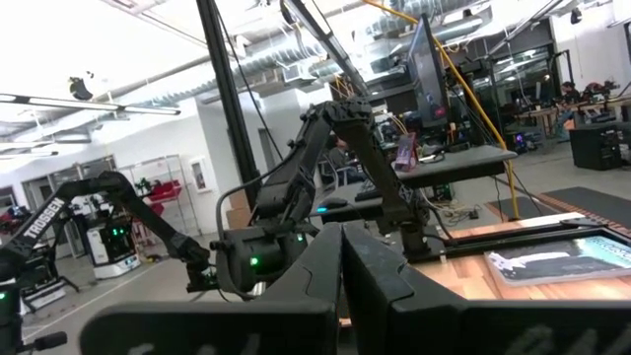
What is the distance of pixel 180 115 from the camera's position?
5.049 metres

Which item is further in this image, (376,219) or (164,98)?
(164,98)

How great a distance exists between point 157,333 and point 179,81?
5.149 meters

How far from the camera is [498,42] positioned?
4.626 meters

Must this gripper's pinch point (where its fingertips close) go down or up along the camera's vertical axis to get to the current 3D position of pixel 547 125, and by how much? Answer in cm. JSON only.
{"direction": "up", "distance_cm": 79.8}

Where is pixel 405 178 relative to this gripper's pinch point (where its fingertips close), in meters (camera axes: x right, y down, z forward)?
(0.319, -0.019, 1.016)

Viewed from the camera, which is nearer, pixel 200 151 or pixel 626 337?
pixel 626 337

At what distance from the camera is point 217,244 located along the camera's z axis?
0.390m

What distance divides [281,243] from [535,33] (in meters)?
5.688

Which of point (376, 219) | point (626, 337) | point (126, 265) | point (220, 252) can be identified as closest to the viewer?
point (626, 337)

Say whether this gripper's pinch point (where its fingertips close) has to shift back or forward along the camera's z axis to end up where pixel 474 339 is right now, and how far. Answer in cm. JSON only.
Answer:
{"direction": "back", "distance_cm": 7.5}

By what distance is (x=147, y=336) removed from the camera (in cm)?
3.4

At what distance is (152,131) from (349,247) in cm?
571.5

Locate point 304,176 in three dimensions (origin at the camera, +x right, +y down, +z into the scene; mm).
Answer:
(-12, -5, 459)

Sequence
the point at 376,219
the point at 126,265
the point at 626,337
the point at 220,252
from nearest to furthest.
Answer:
1. the point at 626,337
2. the point at 220,252
3. the point at 376,219
4. the point at 126,265

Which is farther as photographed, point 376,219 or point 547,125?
point 547,125

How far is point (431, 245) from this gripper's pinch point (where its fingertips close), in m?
0.730

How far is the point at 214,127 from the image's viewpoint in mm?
5204

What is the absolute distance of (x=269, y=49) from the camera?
422.2cm

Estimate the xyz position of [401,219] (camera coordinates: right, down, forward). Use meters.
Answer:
(0.205, 0.092, 0.731)

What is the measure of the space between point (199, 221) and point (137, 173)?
124.3cm

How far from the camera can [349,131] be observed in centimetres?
60.8

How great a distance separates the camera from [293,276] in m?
0.068

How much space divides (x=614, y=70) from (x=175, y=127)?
639.5cm

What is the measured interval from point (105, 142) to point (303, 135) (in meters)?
5.758

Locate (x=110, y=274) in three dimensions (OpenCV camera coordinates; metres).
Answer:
(-2.729, 1.290, 4.262)

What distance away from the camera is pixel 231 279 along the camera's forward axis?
1.225 feet
